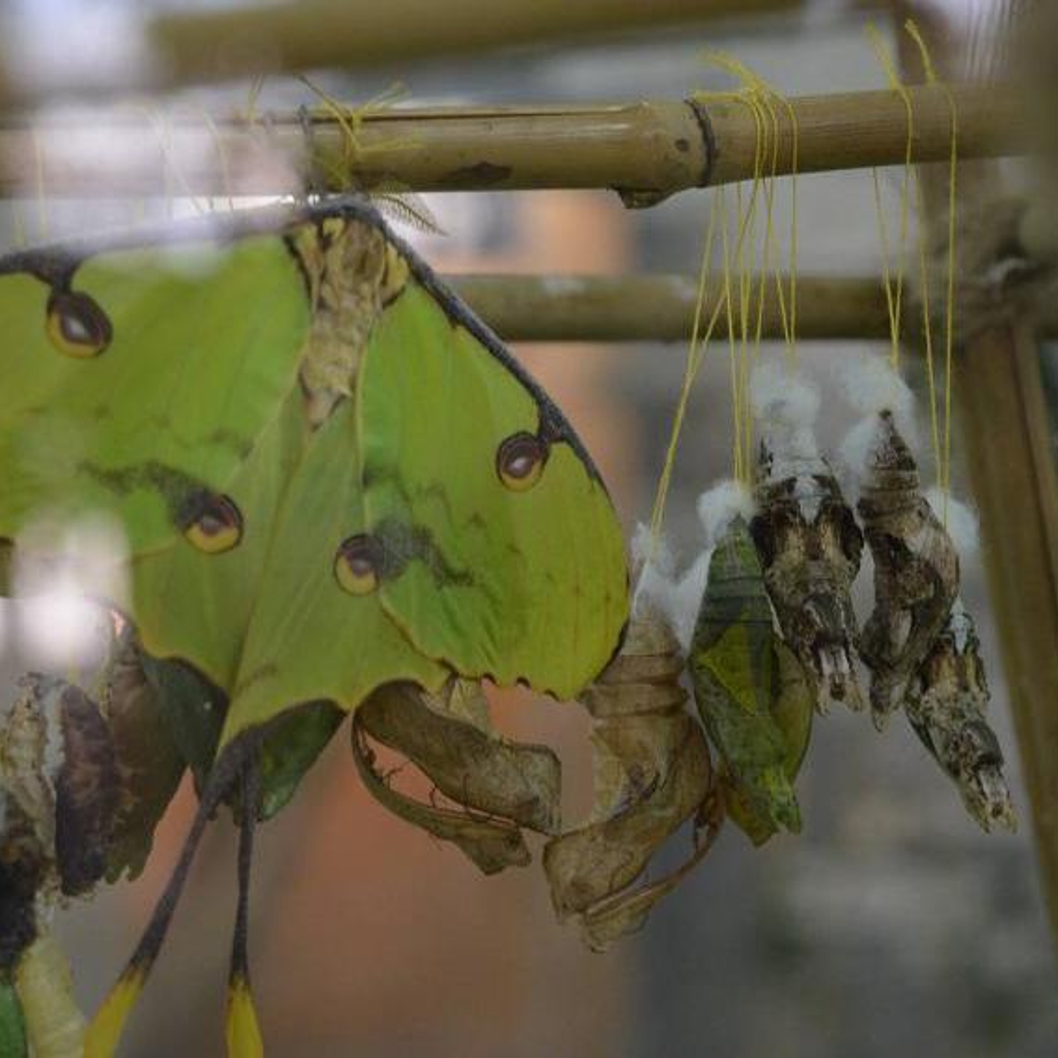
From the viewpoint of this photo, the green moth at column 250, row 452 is 37.5 cm away.
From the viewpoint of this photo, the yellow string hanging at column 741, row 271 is 43.6 cm away.
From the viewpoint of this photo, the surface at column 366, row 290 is 37.7 cm away.
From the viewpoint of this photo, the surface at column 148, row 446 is 37.1 cm away.
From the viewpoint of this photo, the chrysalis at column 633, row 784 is 38.5 cm away.
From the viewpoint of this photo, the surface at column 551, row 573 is 37.8 cm away.
